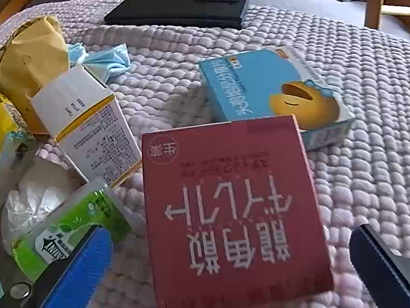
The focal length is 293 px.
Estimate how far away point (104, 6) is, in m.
0.344
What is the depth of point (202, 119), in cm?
20.4
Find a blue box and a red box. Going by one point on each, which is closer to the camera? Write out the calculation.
Blue box: pixel (275, 92), depth ≈ 18.9 cm
Red box: pixel (232, 215), depth ≈ 12.4 cm
Comparison: 12.4 < 18.9
Answer: red box
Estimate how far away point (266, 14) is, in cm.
31.2
